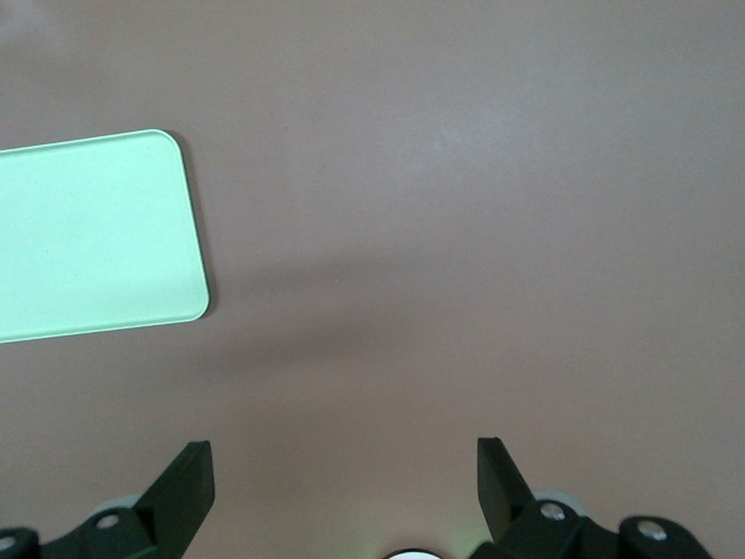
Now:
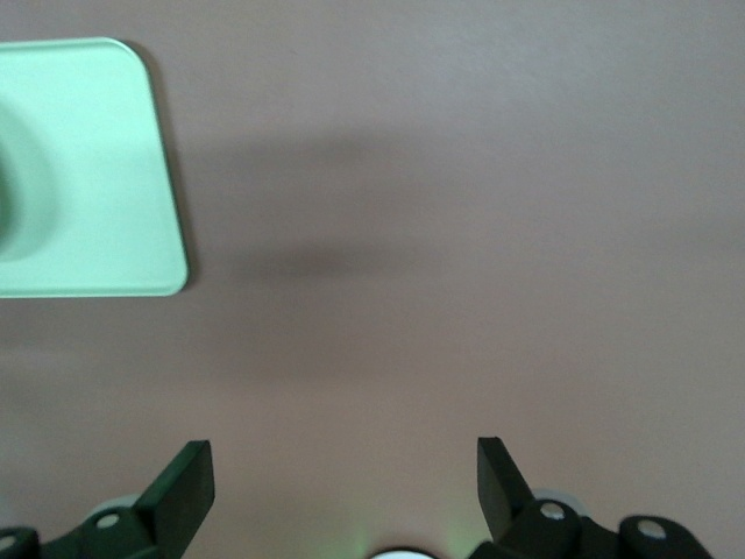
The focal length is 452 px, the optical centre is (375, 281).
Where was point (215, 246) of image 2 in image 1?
[232, 278]
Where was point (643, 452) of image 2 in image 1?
[603, 424]
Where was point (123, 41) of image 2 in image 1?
[166, 131]
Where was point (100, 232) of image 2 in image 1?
[140, 275]
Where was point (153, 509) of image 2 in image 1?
on the gripper
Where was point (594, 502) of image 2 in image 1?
[573, 480]
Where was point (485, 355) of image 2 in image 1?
[457, 349]
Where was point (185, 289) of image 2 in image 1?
[205, 315]
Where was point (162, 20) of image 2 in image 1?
[193, 115]
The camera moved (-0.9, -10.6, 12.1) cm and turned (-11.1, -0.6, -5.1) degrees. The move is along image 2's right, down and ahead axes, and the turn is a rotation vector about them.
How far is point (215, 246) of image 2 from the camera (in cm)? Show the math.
Match in image 1: (232, 278)
Lens distortion: small
Corrected for the turn = (232, 278) rotated by (11.1, 0.6, 5.1) degrees = (239, 177)
Shift in y = 177 − 246 = -69 px
Pixels from centre = 177 − 281 = -104 px
Depth = (focal length × move down − pixels from centre × move ahead) / shift = (452 × (-10.6) − (-104) × 12.1) / (-69) = (-4791.2 − (-1258.4)) / (-69) = -3532.8 / (-69) = 51.2 cm
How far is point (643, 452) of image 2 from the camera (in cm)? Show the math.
Match in image 1: (603, 424)
Lens distortion: small
Corrected for the turn = (603, 424) rotated by (11.1, 0.6, 5.1) degrees = (589, 352)
Shift in y = 352 − 452 = -100 px
Pixels from centre = 352 − 281 = 71 px
Depth = (focal length × move down − pixels from centre × move ahead) / shift = (452 × (-10.6) − 71 × 12.1) / (-100) = (-4791.2 − 859.1) / (-100) = -5650.3 / (-100) = 56.5 cm
